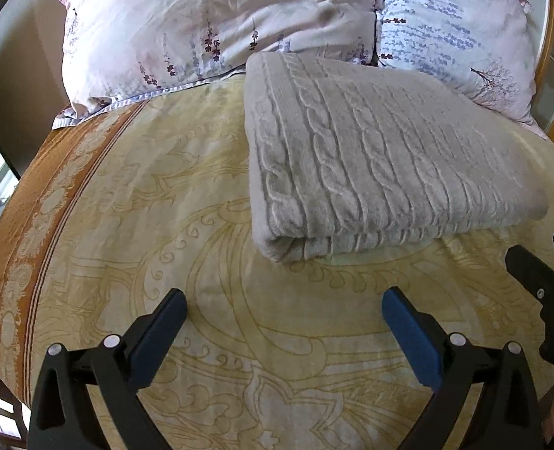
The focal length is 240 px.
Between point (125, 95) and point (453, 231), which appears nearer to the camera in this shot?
point (453, 231)

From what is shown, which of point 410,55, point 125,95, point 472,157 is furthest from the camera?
point 125,95

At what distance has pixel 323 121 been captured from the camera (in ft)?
0.41

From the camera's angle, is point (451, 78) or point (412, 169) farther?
point (451, 78)

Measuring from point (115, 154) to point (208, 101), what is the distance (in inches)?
4.95

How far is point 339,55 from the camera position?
261 mm

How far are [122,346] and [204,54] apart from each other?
1.074 ft

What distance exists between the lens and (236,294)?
0.12m

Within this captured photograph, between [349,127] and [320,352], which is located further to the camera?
[349,127]

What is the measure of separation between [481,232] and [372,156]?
11.0 cm

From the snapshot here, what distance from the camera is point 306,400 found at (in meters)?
0.08

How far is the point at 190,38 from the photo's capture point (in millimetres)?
223

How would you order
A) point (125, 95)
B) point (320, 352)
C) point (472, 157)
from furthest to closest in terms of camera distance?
point (125, 95) > point (472, 157) > point (320, 352)

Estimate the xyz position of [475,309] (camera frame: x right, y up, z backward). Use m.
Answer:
(0.118, -0.050, -0.098)

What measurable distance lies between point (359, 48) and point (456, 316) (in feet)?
1.12

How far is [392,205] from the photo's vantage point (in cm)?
10.6

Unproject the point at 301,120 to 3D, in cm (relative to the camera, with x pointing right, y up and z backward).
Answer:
(1.3, 5.9, -12.4)

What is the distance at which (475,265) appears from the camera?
115mm

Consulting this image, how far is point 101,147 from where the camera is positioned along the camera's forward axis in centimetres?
22.3

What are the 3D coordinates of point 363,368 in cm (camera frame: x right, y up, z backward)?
(3.9, -6.6, -8.9)

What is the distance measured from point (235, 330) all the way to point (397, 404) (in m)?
0.09

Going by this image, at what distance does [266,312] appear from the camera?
4.28 inches

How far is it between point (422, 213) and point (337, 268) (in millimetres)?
54
